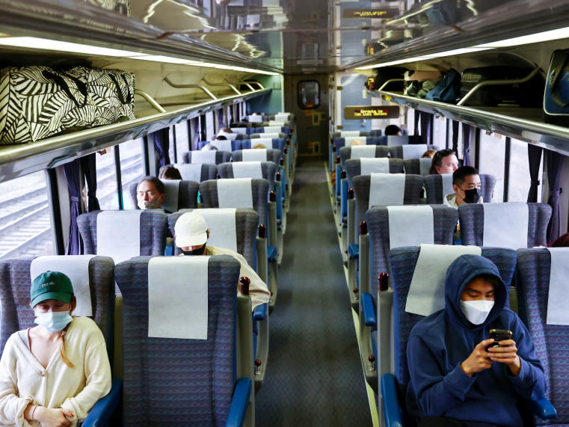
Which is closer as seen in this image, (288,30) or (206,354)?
(206,354)

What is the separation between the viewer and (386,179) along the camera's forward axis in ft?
16.0

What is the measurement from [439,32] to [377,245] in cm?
145

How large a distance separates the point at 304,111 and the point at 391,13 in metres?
14.7

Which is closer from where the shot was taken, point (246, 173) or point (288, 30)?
point (288, 30)

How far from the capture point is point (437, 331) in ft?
7.84

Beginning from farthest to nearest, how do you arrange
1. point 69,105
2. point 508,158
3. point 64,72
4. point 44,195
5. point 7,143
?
1. point 508,158
2. point 44,195
3. point 64,72
4. point 69,105
5. point 7,143

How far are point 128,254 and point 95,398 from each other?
1.52 m

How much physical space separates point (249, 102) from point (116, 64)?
12508mm

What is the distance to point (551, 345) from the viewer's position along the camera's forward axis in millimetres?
2564

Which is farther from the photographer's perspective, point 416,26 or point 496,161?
point 496,161

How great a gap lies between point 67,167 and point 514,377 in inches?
141

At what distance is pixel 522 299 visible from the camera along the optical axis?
102 inches

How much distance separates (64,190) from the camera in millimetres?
4323

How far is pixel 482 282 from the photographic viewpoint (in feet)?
7.53

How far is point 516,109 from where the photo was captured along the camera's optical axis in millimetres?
2975

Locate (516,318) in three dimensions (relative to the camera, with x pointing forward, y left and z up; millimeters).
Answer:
(2419, -1077, -486)

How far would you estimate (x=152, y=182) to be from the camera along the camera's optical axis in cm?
468

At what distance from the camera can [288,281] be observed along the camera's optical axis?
6.31 m

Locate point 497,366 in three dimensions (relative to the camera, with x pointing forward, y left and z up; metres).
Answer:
(2.36, -0.96, -0.69)

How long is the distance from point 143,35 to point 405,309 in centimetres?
183

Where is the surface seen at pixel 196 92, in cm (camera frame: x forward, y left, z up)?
(749, 126, 173)

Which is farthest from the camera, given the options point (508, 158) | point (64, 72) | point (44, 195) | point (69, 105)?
point (508, 158)
